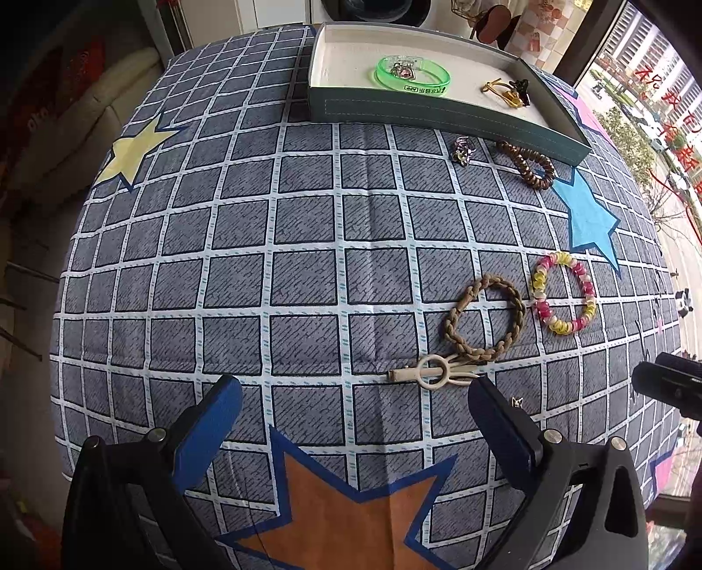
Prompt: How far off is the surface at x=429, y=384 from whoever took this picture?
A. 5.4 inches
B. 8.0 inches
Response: A. 5.4 inches

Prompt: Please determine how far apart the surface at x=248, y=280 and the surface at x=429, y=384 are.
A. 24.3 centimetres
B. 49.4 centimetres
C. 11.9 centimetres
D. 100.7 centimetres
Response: C. 11.9 centimetres

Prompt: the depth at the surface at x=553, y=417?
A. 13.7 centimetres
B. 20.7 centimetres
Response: A. 13.7 centimetres

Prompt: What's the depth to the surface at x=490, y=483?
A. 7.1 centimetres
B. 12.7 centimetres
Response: B. 12.7 centimetres

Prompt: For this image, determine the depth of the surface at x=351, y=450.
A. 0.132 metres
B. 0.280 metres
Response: A. 0.132 metres

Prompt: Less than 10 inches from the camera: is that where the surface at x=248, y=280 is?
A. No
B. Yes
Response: B. Yes

